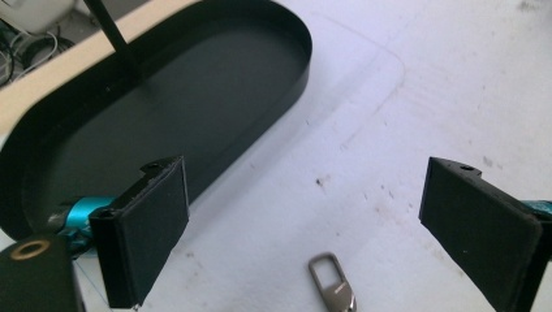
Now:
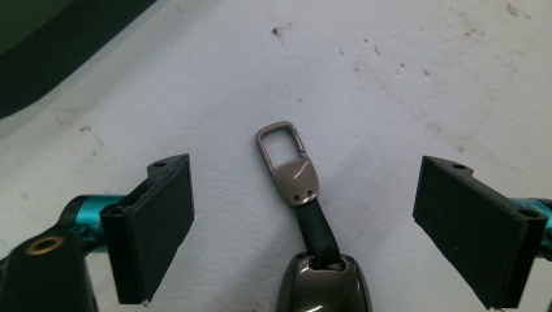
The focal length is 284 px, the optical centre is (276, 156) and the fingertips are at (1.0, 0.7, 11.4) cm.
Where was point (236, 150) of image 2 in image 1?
[294, 272]
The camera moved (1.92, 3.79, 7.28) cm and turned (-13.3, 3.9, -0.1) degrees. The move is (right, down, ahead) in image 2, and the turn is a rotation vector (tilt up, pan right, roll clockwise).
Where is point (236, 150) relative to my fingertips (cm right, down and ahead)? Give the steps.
Same point in image 1: (294, 272)
Lens distortion: small
Corrected for the turn = (294, 272) rotated by (13.3, -3.9, 0.1) degrees = (274, 200)
Parallax in y = 200 - 150 = 50 px
Pixels from centre = 200 - 156 = 44 px
Depth = (focal length · move down - pixels from centre · move ahead) / parallax = (284 · 3.79 - 44 · 7.28) / 50 = (1076.36 - 320.32) / 50 = 756.04 / 50 = 15.1 cm
Right of the camera = (x - centre x) · depth / focal length = (236 - 276) · 15.1 / 284 = -2.1 cm
Down from the camera = (y - centre y) · depth / focal length = (150 - 156) · 15.1 / 284 = -0.3 cm
Offset = (right, down, depth) - fingertips = (-2.1, -0.3, 15.1) - (1.0, 0.7, 11.4) = (-3.1, -1.0, 3.7) cm
Is that point where the fingertips would close? no
